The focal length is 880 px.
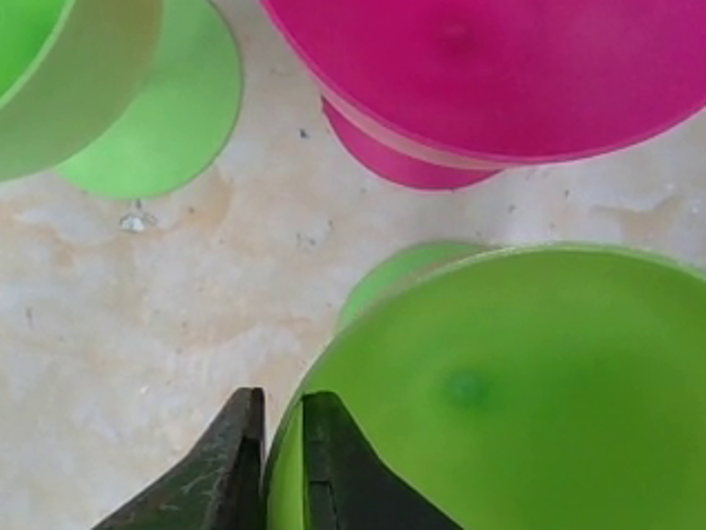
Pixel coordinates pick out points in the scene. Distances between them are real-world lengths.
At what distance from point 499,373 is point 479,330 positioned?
1.2 cm

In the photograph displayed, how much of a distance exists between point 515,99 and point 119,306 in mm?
186

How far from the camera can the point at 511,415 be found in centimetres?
18.0

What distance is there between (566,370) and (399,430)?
0.119 ft

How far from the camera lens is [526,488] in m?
0.177

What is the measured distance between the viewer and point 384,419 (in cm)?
17.9

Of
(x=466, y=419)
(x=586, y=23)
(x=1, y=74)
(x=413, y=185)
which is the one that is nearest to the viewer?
(x=586, y=23)

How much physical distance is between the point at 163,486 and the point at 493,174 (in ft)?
0.671

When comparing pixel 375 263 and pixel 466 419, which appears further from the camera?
pixel 375 263

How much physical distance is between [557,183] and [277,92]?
95 millimetres

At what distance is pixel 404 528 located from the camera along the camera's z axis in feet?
0.286

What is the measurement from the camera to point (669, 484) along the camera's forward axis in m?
0.160

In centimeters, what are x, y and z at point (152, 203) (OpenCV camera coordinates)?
(-6.6, -2.0, 28.5)

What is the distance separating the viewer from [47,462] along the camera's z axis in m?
0.289

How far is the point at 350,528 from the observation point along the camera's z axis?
87mm

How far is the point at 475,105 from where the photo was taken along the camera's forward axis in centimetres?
13.6

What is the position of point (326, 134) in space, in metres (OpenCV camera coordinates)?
(-0.009, -0.042, 0.284)

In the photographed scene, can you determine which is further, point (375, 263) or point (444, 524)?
point (375, 263)

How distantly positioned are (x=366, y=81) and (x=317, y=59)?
1.1cm

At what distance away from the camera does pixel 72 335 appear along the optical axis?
28.7 cm

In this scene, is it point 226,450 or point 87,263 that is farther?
point 87,263

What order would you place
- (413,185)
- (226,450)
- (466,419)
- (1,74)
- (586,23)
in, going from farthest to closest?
1. (413,185)
2. (1,74)
3. (466,419)
4. (586,23)
5. (226,450)

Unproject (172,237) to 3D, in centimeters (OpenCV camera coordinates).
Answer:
(-6.0, -0.9, 28.6)
